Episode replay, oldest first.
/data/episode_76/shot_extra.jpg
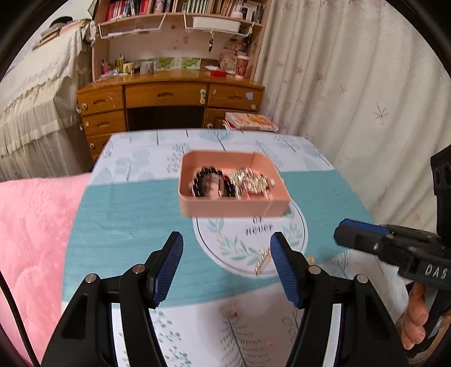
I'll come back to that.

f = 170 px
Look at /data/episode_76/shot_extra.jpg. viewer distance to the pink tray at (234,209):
26.9 centimetres.
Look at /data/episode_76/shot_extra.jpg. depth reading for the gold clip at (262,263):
23.6 centimetres.
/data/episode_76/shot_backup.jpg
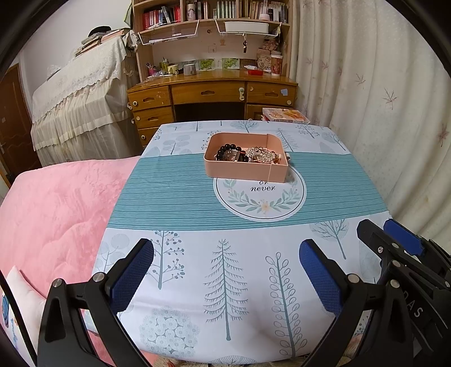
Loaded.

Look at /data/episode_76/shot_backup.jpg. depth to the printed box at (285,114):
89.1 centimetres.
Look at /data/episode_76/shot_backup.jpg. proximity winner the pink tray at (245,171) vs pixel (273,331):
Pixel (273,331).
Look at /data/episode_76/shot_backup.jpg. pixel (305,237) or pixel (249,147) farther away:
Pixel (249,147).
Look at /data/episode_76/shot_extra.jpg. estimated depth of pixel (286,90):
80.5 centimetres.
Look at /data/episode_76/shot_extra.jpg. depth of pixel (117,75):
86.7 centimetres.
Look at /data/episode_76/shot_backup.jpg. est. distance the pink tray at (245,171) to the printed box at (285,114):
73.1 centimetres.
